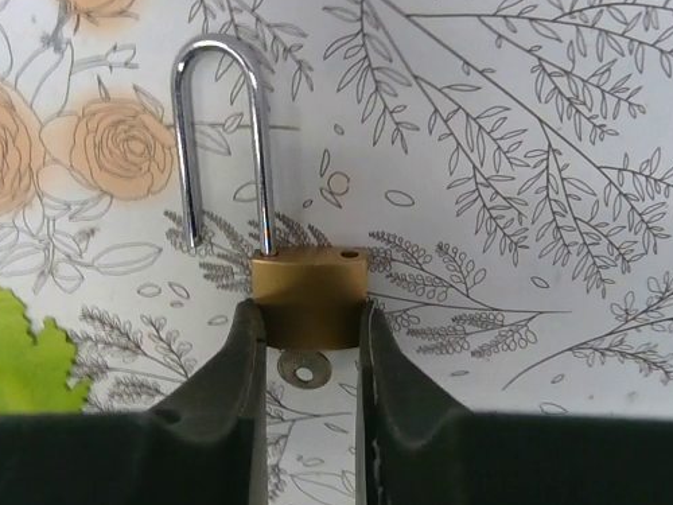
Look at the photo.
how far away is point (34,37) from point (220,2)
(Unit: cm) Best guess: 4.6cm.
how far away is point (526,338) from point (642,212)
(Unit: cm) Best guess: 4.7cm.
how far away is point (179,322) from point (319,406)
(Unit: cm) Best guess: 5.0cm.
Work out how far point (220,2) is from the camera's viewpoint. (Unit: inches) It's about 4.8in away.
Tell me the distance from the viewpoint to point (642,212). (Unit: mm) Point (642,212) sits about 142mm away.
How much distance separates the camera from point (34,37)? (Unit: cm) About 12.4cm.
